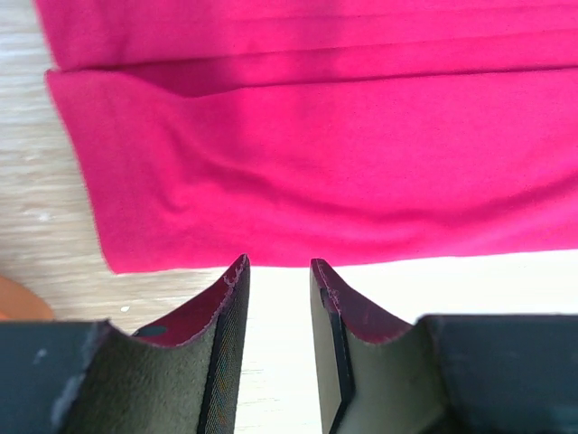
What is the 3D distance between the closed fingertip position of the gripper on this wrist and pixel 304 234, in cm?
5.2

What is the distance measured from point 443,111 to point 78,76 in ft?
0.55

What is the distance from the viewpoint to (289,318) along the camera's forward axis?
0.23m

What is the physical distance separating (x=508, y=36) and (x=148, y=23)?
15.6 centimetres

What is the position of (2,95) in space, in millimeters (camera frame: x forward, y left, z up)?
(156, 128, 55)

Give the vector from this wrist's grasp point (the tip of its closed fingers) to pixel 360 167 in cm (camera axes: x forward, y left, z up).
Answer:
(3.3, -4.0, 4.4)

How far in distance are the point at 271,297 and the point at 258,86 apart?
12.5cm

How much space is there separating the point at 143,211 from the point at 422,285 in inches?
6.79

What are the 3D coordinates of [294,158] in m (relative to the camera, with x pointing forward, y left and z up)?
(0.178, -0.002, 0.030)

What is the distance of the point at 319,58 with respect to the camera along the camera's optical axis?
0.16m

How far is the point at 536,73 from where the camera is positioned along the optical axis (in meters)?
0.16

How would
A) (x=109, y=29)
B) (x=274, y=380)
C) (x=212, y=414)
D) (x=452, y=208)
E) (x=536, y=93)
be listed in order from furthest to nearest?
(x=274, y=380) > (x=452, y=208) > (x=536, y=93) > (x=109, y=29) > (x=212, y=414)

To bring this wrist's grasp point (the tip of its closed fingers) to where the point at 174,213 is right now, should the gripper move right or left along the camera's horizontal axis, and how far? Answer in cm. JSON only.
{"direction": "left", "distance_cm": 5.8}

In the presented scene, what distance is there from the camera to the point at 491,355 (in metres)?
0.03

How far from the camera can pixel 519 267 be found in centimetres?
22.3

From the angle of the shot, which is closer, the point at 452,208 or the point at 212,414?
the point at 212,414

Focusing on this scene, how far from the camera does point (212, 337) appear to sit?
70 mm

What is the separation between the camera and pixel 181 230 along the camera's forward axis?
19.3 centimetres

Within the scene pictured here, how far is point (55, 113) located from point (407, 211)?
0.18 m

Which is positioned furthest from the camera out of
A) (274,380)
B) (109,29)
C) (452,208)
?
(274,380)

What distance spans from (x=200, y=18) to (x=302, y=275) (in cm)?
14.3

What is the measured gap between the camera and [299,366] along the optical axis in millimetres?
256

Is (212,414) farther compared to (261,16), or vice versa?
(261,16)

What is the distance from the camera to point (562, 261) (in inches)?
8.78

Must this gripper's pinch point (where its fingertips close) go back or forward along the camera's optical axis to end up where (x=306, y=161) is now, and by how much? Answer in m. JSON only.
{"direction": "forward", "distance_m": 0.030}

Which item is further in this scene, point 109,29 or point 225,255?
point 225,255

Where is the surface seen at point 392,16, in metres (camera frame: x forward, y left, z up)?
(0.149, -0.044, 0.086)
